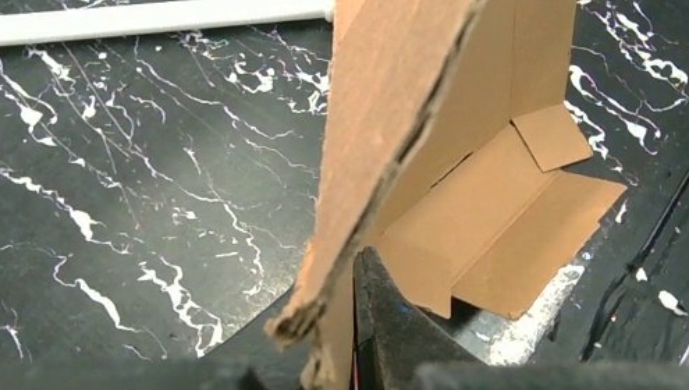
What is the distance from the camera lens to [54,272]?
1.547 ft

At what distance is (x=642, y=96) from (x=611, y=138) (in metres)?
0.058

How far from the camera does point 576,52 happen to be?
57.0 centimetres

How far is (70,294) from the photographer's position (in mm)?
467

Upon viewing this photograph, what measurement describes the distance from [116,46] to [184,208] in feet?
0.554

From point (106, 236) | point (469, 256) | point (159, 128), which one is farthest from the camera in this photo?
point (159, 128)

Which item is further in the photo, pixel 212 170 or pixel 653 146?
pixel 653 146

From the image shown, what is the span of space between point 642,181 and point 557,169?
0.091 meters

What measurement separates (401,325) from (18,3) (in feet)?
1.929

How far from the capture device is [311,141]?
0.521 metres

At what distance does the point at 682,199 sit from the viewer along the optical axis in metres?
0.528

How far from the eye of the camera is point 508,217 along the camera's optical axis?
0.476m

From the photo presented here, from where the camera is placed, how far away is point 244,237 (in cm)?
48.9

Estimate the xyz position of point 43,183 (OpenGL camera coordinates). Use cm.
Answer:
(-24.5, 1.0, -49.5)

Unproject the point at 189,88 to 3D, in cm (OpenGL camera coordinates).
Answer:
(-13.6, 9.4, -53.2)

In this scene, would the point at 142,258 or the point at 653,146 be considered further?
the point at 653,146

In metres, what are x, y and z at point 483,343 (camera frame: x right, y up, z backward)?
(0.110, -0.117, -0.474)

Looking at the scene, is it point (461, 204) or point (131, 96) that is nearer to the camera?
point (461, 204)

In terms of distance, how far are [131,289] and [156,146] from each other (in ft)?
0.397

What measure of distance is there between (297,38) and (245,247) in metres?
0.203

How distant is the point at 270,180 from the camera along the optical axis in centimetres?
50.8

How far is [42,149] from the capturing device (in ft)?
1.657

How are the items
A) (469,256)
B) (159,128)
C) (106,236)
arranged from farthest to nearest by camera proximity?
(159,128)
(106,236)
(469,256)
